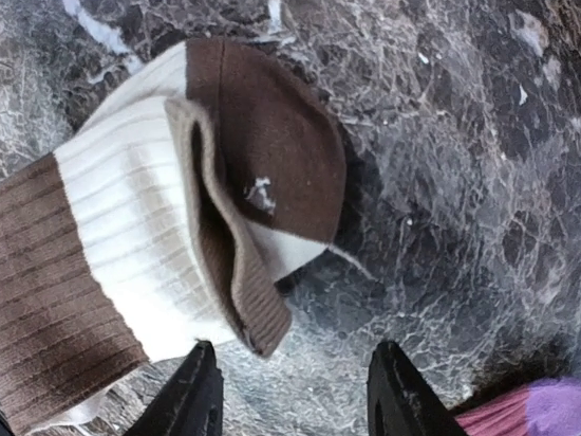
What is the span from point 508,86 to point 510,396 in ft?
0.372

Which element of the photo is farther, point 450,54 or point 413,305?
point 413,305

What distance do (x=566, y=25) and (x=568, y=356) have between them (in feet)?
0.434

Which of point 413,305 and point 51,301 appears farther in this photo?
point 413,305

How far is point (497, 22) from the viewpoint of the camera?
0.295 ft

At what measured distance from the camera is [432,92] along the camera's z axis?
0.323 feet

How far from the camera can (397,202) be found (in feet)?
0.354

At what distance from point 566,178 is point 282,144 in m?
0.098

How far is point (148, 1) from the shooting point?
9.7 centimetres

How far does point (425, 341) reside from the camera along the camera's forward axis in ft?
0.393

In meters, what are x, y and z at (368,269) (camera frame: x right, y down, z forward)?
(0.025, 0.016, 0.114)

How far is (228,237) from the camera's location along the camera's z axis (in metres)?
0.088

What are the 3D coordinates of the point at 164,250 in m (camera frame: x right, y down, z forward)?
(-0.038, 0.010, 0.105)

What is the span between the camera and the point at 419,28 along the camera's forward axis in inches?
3.68

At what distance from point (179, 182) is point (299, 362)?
0.076 metres

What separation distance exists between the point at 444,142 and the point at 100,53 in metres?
0.115

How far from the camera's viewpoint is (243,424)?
0.137 meters

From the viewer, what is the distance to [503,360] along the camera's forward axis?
0.120 meters

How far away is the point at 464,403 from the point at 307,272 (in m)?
0.091

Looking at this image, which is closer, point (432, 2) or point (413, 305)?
point (432, 2)

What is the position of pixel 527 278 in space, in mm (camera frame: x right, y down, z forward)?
(86, 21, 111)
